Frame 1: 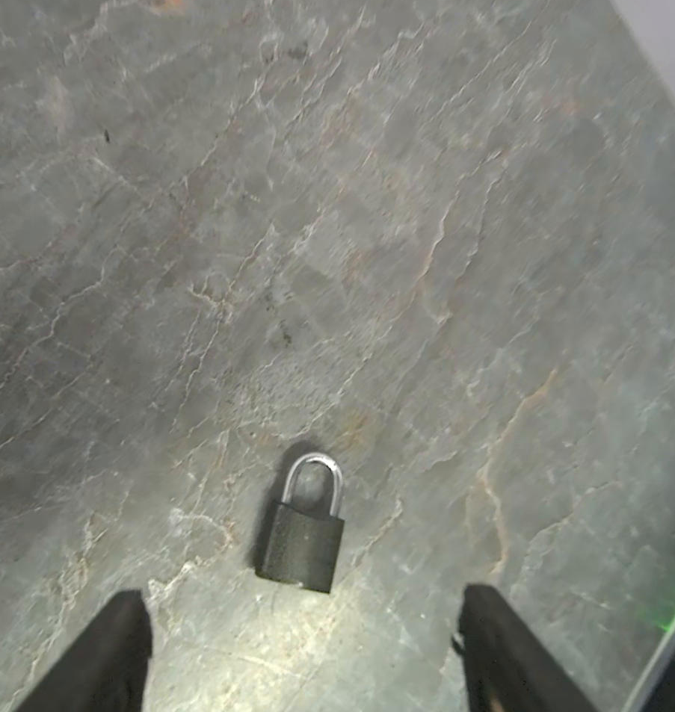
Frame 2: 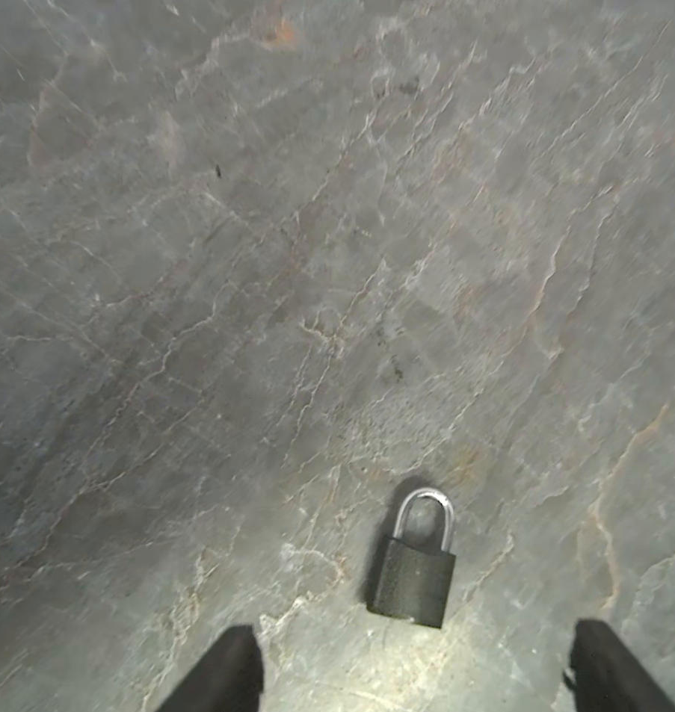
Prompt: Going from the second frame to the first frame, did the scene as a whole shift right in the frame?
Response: No

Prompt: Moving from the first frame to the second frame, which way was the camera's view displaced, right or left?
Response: Left

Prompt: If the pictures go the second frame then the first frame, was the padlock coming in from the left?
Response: No

